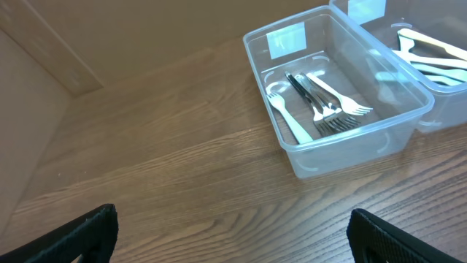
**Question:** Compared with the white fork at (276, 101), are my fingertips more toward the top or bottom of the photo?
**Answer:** bottom

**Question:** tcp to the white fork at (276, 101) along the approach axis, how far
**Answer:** 369 millimeters

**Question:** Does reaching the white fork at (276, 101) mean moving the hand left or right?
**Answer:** right

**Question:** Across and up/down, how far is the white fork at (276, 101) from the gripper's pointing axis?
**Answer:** right by 80 millimeters / down by 78 millimeters

